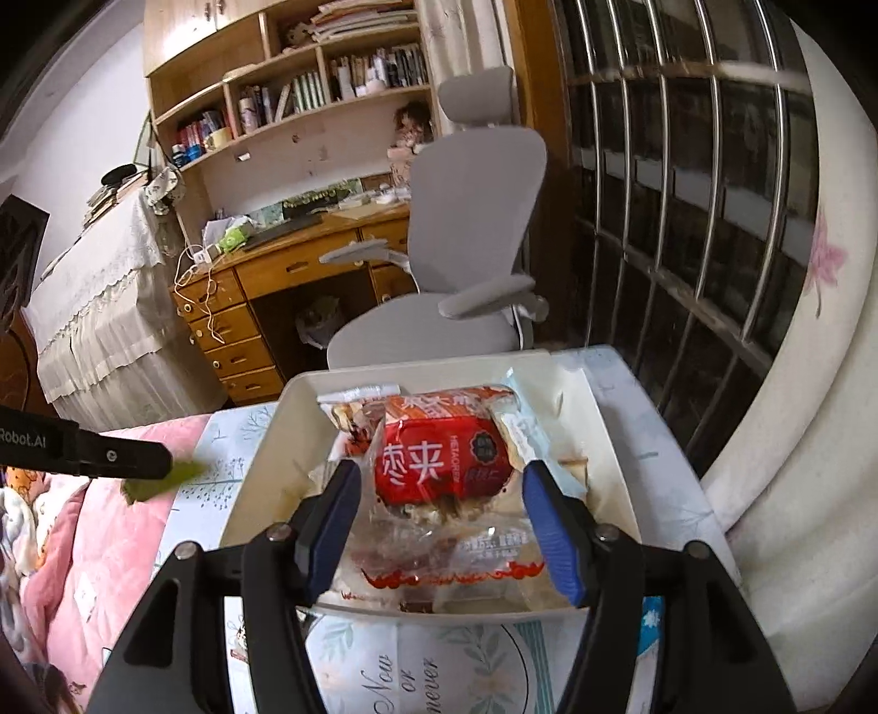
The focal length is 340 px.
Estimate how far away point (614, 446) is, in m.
0.318
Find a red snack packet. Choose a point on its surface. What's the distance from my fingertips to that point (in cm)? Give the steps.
Where the fingertips would meet: at (443, 471), depth ≈ 12.9 cm
Red snack packet: at (443, 442), depth ≈ 10.5 cm
Ahead = object depth - fingertip depth = 10.5 - 12.9 = -2.4 cm
Right of the fingertips ≈ 0.0 cm
Down from the fingertips ≈ -1.6 cm
Straight-line distance = √(ahead² + right² + down²) = √((-2.4)² + 0.0² + (-1.6)²) = 2.9 cm
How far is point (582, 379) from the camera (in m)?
0.293
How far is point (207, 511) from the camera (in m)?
0.325
